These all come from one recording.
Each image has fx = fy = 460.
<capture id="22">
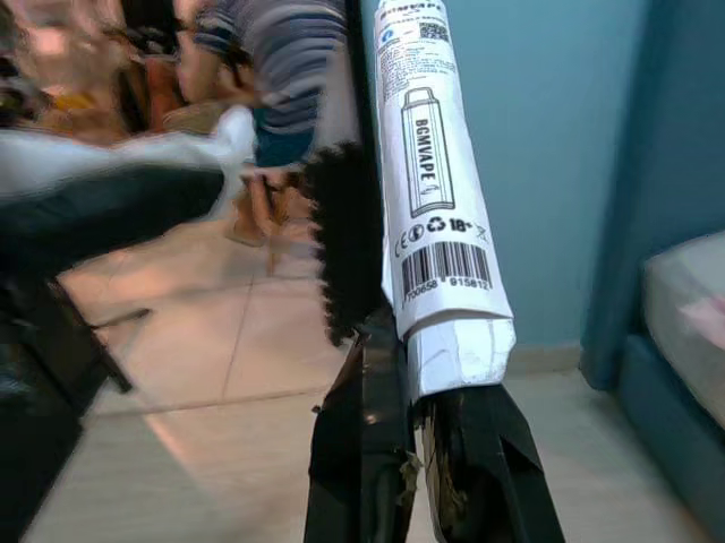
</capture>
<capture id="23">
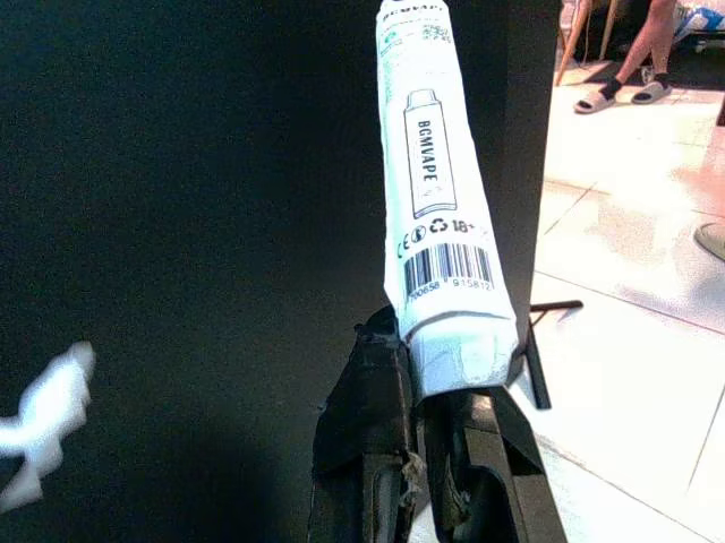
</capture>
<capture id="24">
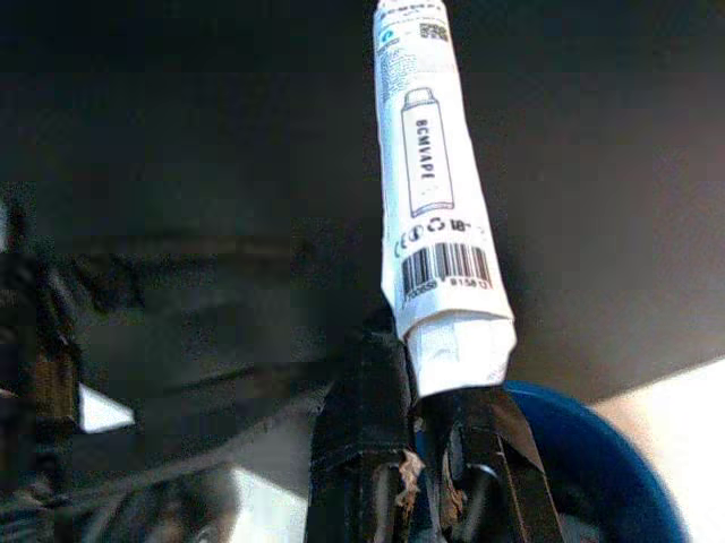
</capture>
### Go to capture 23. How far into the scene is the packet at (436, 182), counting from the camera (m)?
0.095 meters.

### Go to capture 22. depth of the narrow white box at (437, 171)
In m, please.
0.095 meters.

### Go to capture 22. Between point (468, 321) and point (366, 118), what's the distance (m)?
0.769 meters.

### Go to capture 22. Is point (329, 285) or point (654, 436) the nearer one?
Point (654, 436).

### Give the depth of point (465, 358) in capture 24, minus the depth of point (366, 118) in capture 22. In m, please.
-0.728 meters.

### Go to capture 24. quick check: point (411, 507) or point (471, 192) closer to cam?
Point (411, 507).

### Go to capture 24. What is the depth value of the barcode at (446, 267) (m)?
0.073 meters.

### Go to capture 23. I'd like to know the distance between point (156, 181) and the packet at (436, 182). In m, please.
0.233 meters.

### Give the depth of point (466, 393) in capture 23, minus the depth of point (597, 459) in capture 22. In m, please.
-0.795 meters.

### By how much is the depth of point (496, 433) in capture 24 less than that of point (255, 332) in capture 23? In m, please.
0.313 meters.

